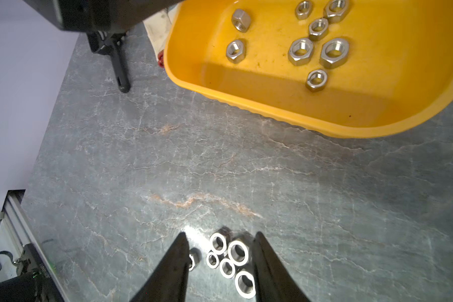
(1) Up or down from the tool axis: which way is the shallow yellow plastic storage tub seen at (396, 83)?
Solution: up
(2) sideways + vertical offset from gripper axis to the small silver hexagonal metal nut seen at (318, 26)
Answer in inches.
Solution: right by 4.3; up by 4.6
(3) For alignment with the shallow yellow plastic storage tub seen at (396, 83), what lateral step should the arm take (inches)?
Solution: right by 6.3
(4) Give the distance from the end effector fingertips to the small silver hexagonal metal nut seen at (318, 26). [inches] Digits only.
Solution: 9.0
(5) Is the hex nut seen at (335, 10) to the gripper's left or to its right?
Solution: right
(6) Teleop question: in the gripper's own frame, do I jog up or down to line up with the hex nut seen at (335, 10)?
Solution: up
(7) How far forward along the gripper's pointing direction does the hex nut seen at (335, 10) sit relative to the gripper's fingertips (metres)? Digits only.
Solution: 0.163
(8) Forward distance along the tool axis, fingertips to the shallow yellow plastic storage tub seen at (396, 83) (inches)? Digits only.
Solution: 4.0
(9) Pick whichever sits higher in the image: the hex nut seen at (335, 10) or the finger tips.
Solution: the hex nut seen at (335, 10)
